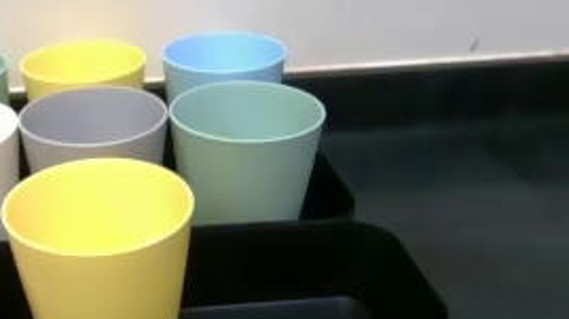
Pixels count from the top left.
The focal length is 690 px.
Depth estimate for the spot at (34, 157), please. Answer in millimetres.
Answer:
It's about 318 mm away.
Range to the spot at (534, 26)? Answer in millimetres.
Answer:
The depth is 553 mm.
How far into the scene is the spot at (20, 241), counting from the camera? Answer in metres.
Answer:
Maybe 0.229 m.
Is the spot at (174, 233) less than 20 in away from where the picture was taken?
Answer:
Yes.
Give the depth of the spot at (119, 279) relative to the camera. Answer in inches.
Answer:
Estimated at 9.3 in.
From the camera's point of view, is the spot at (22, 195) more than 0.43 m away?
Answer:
No.
